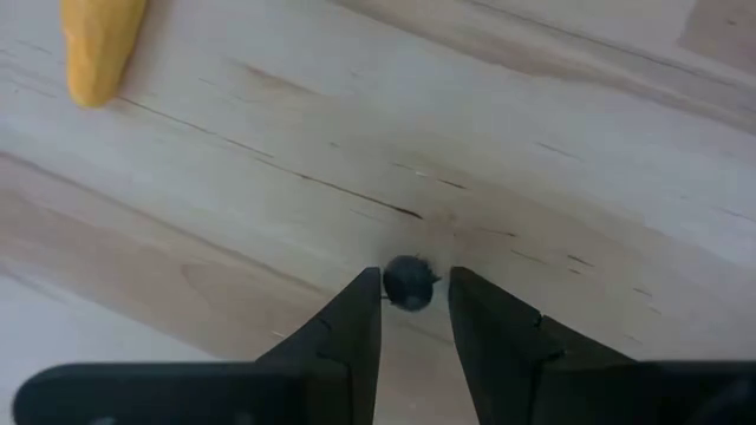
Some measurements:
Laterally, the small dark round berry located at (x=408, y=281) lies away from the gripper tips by 3 millimeters to the left.
